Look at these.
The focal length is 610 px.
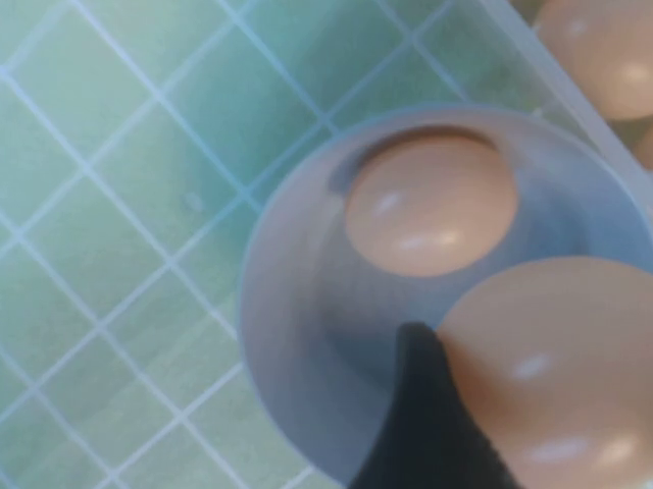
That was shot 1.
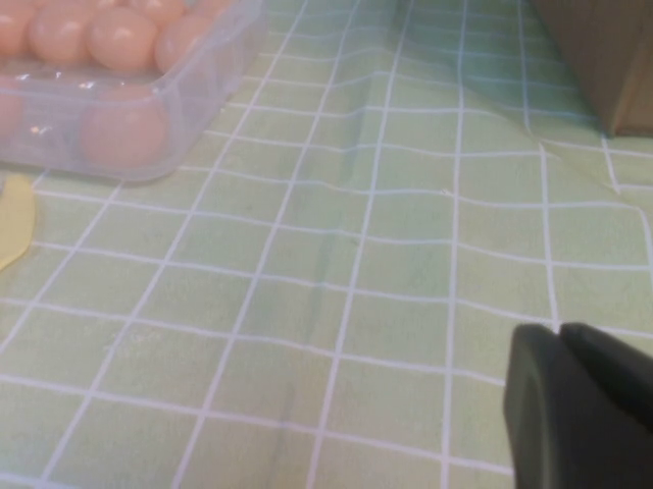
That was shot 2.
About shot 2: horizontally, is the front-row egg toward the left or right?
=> left
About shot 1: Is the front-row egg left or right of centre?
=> right
